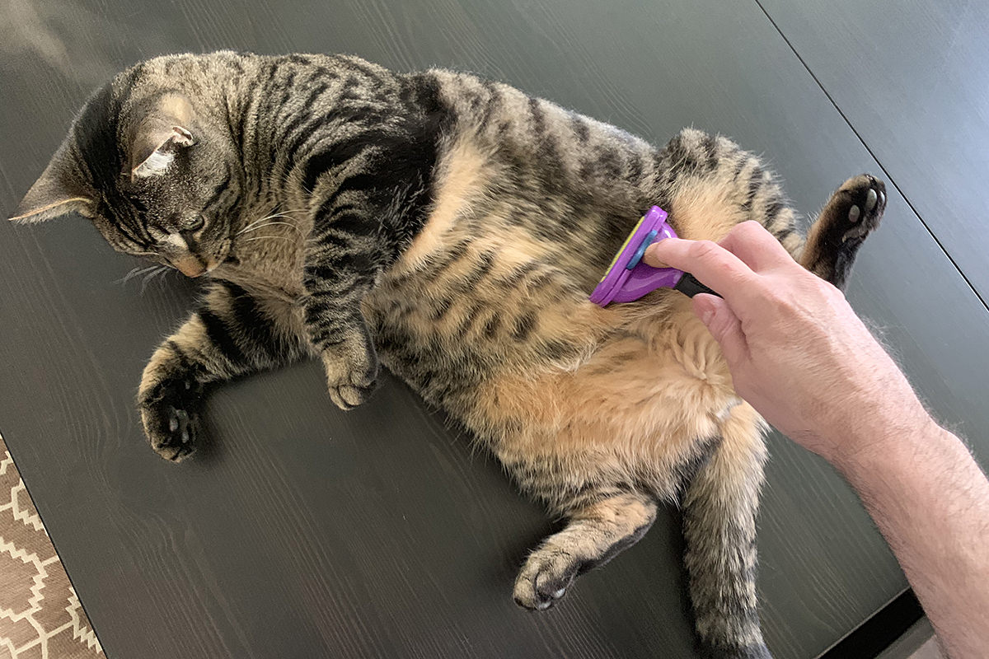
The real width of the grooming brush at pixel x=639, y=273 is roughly 7 cm.
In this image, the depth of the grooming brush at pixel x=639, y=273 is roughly 50 cm.
